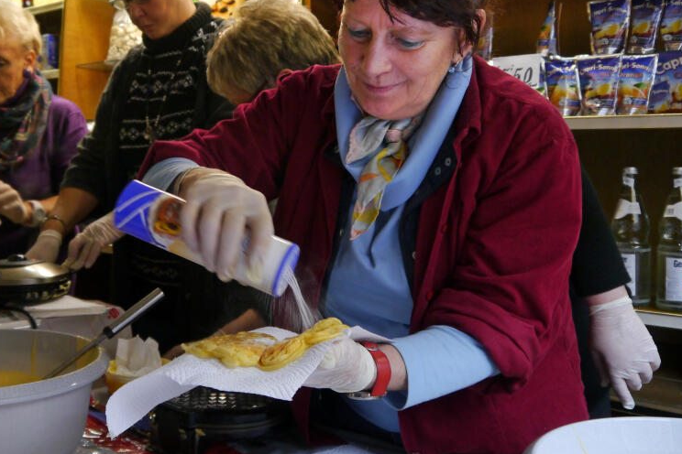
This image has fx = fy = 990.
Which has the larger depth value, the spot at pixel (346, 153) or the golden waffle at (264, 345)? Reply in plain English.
Between the spot at pixel (346, 153) and the golden waffle at (264, 345), the object deeper in the scene is the spot at pixel (346, 153).
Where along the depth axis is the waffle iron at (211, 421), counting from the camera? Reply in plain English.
In camera coordinates, the waffle iron at (211, 421) has a depth of 3.6ft.
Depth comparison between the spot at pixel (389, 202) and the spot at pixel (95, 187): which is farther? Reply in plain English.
For the spot at pixel (389, 202) versus the spot at pixel (95, 187), the deeper object is the spot at pixel (95, 187).
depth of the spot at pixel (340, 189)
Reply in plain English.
The z-distance from the camera to the spot at pixel (340, 189) is 4.4ft.
